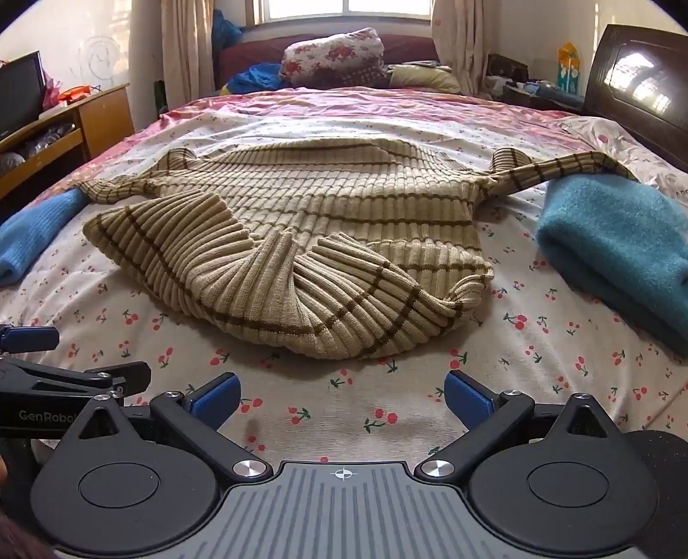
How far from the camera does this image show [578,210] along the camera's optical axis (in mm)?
236

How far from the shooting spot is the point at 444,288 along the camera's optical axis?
0.739 ft

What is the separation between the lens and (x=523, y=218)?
0.318 m

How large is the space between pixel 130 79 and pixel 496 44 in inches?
106.47

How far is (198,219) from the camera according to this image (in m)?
0.234

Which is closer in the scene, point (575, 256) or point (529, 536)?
point (529, 536)

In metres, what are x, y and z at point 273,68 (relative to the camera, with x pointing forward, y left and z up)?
(1.703, 0.474, 1.523)

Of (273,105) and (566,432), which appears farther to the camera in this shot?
(273,105)

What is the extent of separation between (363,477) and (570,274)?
288mm

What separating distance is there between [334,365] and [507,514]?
158 mm

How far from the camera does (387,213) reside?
30.1cm

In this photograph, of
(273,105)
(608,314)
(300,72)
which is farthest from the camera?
(300,72)

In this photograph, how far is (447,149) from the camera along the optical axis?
51.2 centimetres

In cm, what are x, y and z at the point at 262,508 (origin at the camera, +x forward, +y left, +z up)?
(4.6, 1.4, -3.7)

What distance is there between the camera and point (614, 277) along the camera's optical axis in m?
0.210

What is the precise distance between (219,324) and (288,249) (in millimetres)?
67

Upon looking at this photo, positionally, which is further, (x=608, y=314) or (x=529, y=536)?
(x=608, y=314)

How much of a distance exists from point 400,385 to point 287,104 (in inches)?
35.77

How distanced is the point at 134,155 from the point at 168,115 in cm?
64.3

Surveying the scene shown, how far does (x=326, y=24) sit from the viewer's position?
1776mm

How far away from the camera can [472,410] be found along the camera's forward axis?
103mm

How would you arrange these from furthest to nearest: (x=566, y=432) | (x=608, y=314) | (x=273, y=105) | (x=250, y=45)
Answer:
(x=250, y=45), (x=273, y=105), (x=608, y=314), (x=566, y=432)

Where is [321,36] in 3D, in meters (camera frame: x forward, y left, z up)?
(1.772, 0.172, 1.901)
